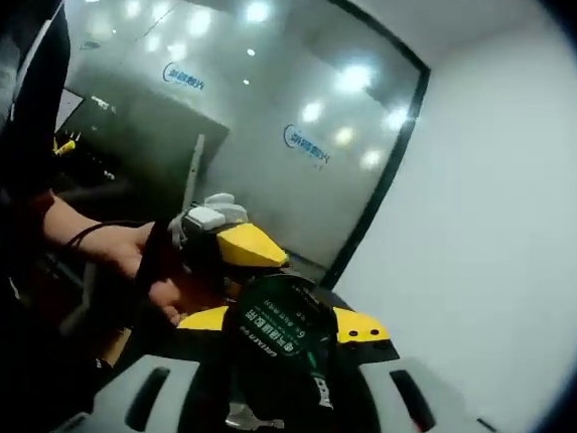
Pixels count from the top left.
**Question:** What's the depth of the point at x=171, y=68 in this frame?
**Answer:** I'd say 684 millimetres.

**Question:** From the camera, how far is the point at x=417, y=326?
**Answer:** Maybe 509 millimetres.

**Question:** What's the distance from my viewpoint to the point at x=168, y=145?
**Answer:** I'd say 761 millimetres.

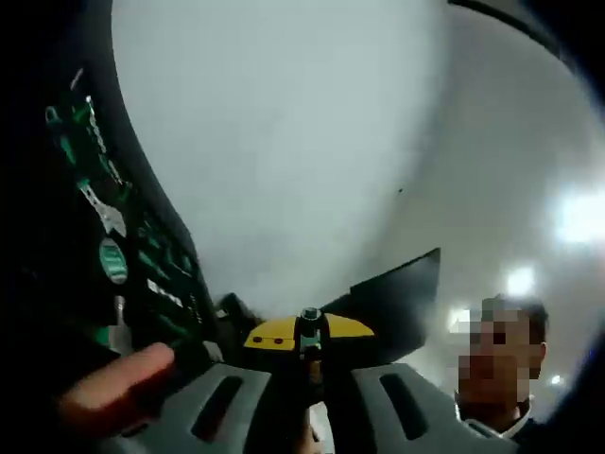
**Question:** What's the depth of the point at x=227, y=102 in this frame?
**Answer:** I'd say 469 millimetres.

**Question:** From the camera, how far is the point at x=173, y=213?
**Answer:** Maybe 531 millimetres.

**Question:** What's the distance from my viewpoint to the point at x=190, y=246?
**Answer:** I'd say 598 millimetres.

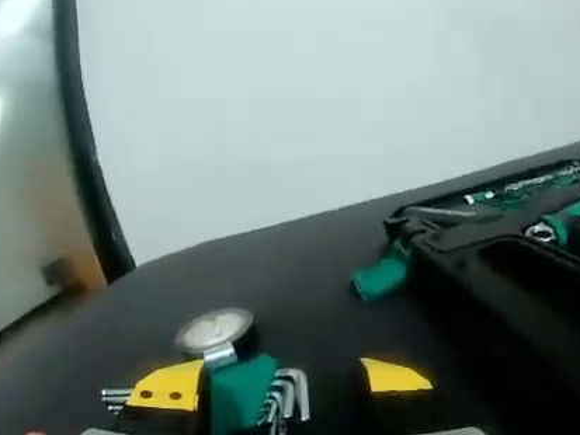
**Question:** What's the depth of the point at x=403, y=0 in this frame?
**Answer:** I'd say 444 millimetres.

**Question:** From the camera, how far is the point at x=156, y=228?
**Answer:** Maybe 567 millimetres.

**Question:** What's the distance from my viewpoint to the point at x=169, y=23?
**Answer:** I'd say 478 millimetres.

